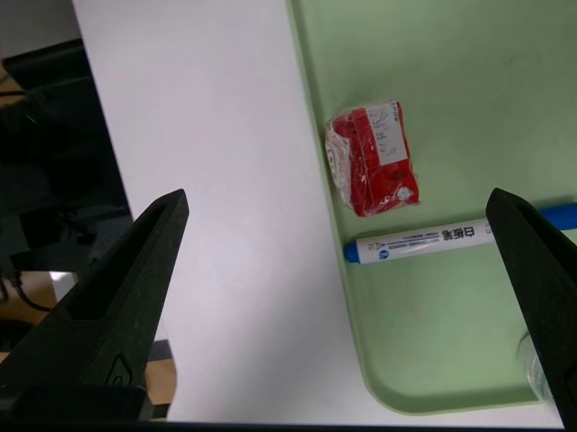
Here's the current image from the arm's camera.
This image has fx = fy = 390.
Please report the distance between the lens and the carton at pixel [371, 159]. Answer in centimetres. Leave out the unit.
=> 15.9
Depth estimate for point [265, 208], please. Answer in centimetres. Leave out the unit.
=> 26.7
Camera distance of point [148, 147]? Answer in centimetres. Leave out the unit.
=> 27.4
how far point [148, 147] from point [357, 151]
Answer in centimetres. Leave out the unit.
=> 17.1
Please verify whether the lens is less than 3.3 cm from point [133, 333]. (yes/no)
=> No
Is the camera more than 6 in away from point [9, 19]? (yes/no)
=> Yes
